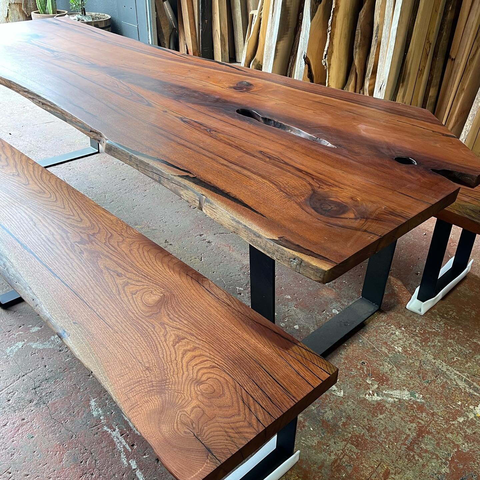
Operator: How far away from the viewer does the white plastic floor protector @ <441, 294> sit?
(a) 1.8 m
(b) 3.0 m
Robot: b
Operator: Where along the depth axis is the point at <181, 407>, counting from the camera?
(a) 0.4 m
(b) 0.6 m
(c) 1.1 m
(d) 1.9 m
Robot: d
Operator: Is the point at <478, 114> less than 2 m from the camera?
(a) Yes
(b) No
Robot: b
